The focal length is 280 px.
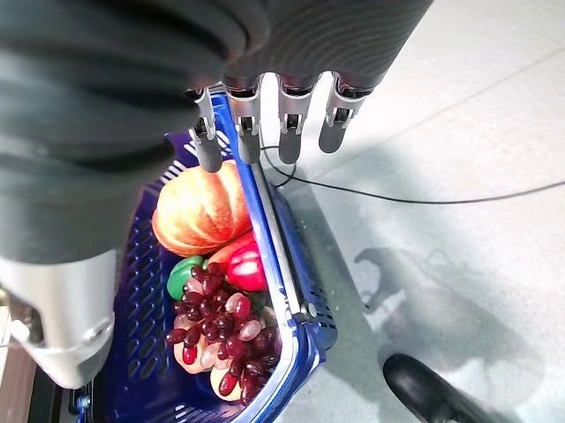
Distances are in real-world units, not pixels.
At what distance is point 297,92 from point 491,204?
0.575 metres

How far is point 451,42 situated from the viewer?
682mm

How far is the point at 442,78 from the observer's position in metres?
0.660

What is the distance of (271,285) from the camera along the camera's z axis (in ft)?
0.823

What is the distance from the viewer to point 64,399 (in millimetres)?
325

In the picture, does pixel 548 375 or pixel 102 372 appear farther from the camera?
pixel 548 375

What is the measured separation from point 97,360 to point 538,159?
72.2 centimetres

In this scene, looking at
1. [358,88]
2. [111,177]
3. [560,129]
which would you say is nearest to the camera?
[111,177]

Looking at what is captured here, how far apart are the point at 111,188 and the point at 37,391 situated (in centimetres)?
38.7

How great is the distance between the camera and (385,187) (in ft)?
2.070

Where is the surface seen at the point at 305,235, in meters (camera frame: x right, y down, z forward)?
(0.087, 0.023, 0.681)

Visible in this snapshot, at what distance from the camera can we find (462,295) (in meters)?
0.504

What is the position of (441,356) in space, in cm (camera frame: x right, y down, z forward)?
(30.0, 22.7, 49.0)

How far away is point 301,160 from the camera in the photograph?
0.765 metres

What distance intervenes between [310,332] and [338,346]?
37.8 centimetres

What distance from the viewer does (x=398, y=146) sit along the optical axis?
25.59 inches

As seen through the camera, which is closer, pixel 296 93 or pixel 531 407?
pixel 296 93

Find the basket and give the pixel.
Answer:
(274, 238)
